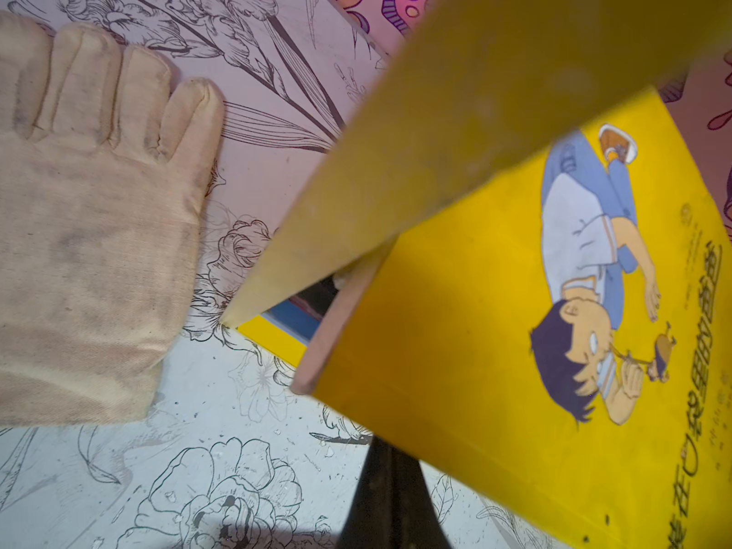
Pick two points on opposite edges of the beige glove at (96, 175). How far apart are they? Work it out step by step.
Physical span: about 24.8 cm
Opposite edges: (96, 28), (96, 422)
Span in pixels = 422 - 28 = 394 px
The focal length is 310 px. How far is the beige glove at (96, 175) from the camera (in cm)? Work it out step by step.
Depth = focal length * physical span / span in pixels = 310 * 24.8 / 394 = 19.5 cm
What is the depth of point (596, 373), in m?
0.097
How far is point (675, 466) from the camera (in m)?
0.116
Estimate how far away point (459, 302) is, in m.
0.073
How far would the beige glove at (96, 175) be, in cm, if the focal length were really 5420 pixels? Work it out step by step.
Depth = focal length * physical span / span in pixels = 5420 * 24.8 / 394 = 341.2 cm
